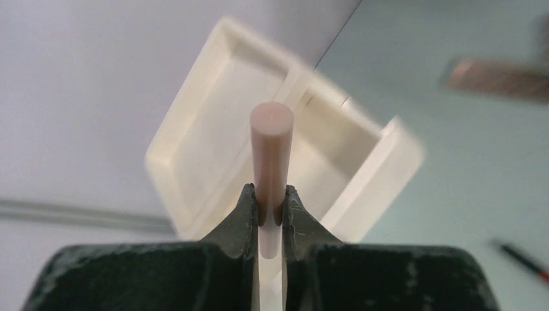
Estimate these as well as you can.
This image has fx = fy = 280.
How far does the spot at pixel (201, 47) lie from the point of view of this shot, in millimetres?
About 508 mm from the camera.
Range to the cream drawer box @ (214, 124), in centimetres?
About 41 cm from the camera.
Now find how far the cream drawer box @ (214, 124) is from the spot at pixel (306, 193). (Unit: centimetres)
The distance is about 17 cm.
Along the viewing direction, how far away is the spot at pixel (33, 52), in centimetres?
40 cm, roughly.
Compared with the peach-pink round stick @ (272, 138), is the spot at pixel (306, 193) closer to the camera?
no
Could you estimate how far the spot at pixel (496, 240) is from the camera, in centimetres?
Estimated at 34 cm.
